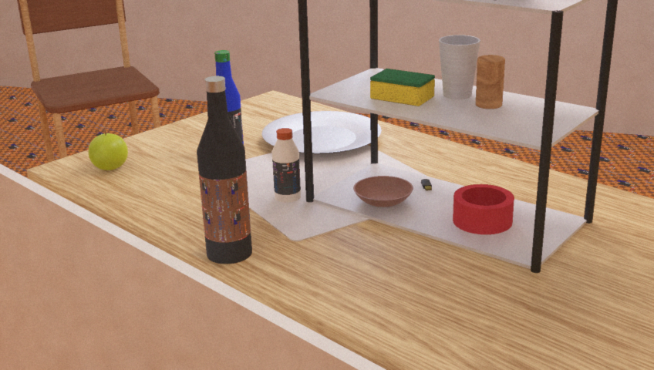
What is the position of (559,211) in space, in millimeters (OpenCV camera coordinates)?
(413, 47, 1484)

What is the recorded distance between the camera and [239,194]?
132.1cm

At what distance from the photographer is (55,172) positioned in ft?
5.69

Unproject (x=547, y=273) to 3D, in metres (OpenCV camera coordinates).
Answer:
(0.344, 0.138, 1.305)

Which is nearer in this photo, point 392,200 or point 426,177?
point 392,200

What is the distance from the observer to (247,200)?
134.9 centimetres

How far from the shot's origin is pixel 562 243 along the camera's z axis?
1.38 m

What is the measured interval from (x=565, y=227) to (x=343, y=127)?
25.22 inches

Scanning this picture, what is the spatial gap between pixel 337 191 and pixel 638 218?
54.2 centimetres

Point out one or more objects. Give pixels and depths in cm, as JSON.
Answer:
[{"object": "plate", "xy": [325, 130], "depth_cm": 189.8}, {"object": "bowl", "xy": [383, 190], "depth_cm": 157.1}]

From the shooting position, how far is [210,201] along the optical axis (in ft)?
4.33

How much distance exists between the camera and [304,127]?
150.2cm

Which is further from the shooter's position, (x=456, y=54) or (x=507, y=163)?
(x=507, y=163)

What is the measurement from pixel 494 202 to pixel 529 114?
0.19m

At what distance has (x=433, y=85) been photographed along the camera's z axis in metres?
1.44

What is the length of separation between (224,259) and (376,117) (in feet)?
1.59

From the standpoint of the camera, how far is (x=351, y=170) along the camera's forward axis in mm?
1692
